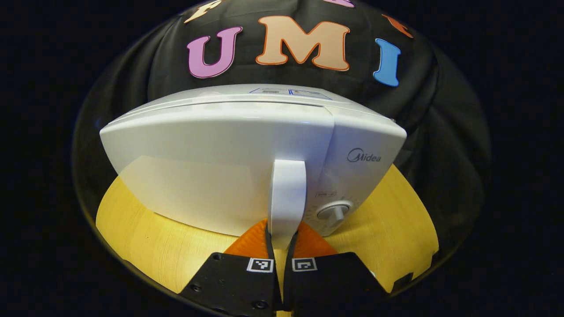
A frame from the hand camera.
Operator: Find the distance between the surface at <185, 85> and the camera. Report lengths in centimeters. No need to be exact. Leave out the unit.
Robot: 47
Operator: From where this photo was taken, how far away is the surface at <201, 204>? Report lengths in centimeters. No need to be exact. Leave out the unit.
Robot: 13
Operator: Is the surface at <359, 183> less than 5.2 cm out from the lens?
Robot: Nope.
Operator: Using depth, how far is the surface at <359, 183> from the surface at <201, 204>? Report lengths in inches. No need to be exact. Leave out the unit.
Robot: 6
